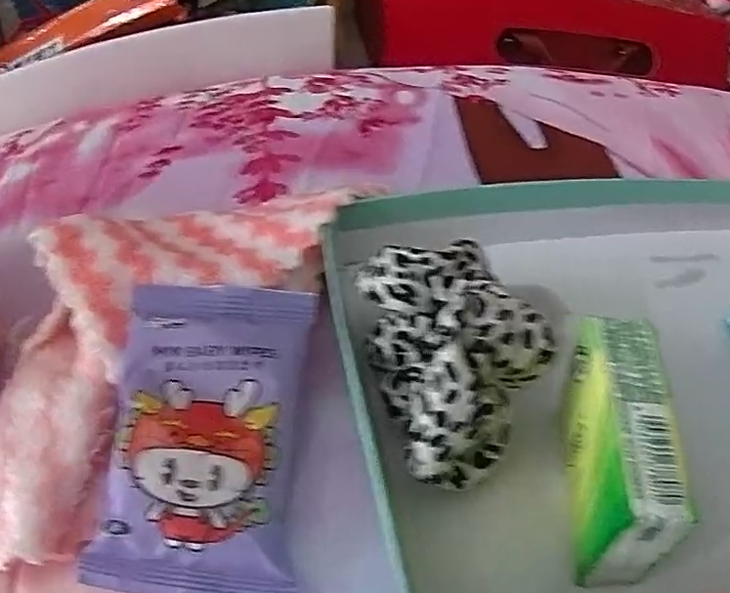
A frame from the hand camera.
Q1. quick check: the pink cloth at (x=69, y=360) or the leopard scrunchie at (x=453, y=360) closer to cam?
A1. The leopard scrunchie

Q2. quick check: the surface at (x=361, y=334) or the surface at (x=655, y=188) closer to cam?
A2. The surface at (x=361, y=334)

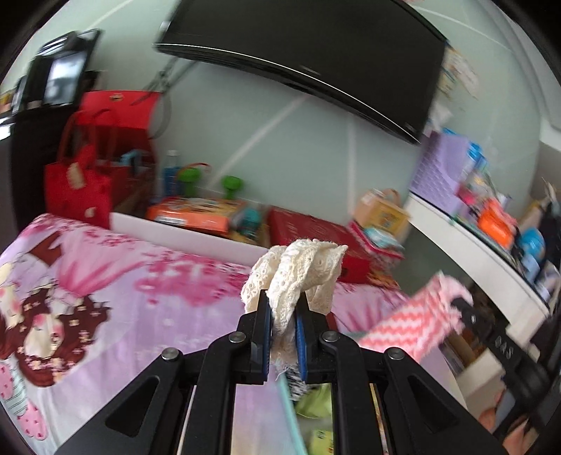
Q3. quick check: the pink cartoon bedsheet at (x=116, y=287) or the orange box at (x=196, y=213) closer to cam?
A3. The pink cartoon bedsheet

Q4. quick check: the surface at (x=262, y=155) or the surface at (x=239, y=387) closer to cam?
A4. The surface at (x=239, y=387)

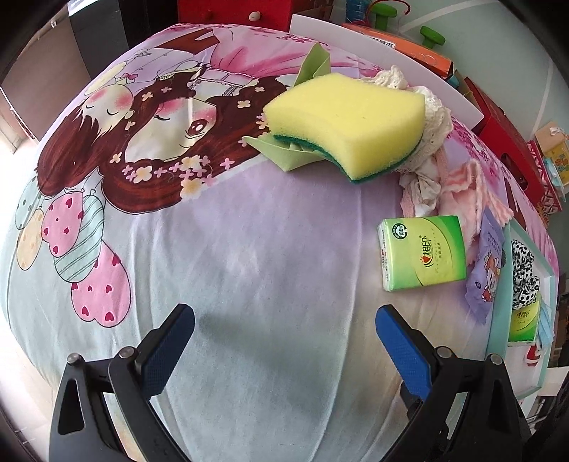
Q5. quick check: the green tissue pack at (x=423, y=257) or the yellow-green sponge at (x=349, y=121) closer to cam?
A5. The yellow-green sponge

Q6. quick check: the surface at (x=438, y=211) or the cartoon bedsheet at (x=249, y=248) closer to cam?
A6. The cartoon bedsheet at (x=249, y=248)

